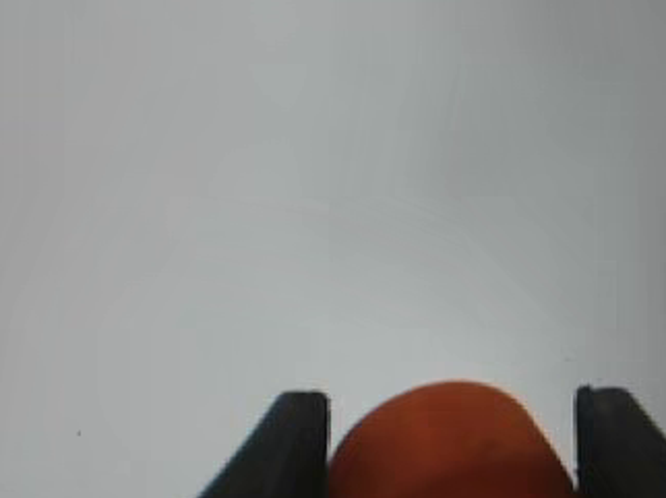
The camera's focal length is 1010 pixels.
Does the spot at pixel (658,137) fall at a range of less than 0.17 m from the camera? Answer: no
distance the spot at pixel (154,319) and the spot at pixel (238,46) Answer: I'd say 0.083 m.
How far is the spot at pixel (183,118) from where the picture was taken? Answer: I'd estimate 0.303 m.
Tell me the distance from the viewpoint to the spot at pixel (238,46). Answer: About 0.300 m from the camera.
